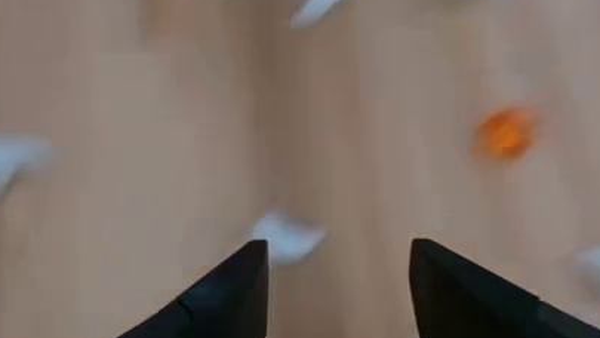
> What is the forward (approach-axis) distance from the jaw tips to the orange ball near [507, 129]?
Roughly 120 millimetres.
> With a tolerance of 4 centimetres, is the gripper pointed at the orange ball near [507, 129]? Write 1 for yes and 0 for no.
0
